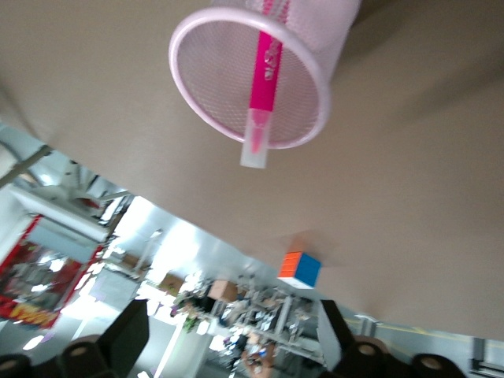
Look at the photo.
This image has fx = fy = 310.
how do i move the hand so it points straight at the pink marker seen at [265, 75], left/right and up/down
0.6 inches right and 4.8 inches up to line up with the pink marker seen at [265, 75].
